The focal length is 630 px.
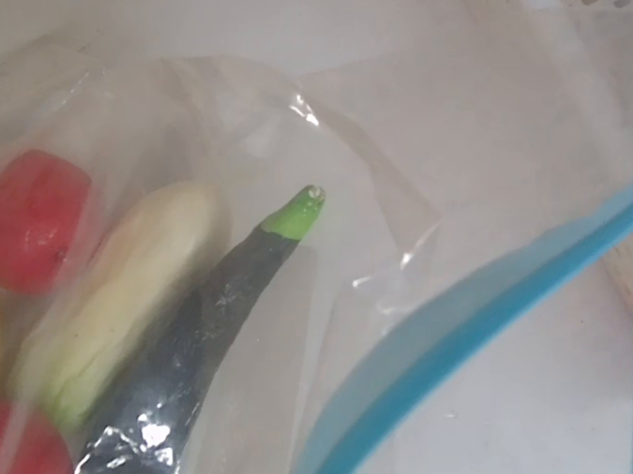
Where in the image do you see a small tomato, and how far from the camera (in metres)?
(23, 232), 0.253 metres

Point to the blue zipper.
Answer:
[452,310]

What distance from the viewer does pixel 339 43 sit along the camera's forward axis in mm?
341

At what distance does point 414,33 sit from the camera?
347mm

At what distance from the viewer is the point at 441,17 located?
0.351m

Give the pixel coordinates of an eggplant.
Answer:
(199, 348)

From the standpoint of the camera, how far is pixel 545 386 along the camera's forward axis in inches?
13.06

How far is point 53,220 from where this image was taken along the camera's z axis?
0.848ft

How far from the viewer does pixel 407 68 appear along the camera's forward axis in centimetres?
34.4

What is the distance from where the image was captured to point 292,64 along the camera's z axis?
336mm

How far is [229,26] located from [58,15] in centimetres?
9.0

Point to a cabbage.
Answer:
(122, 291)

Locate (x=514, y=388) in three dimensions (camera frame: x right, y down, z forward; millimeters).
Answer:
(100, 73, 330)

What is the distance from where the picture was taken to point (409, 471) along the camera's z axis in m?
0.317

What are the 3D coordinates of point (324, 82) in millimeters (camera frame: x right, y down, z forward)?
(3, -77, 336)
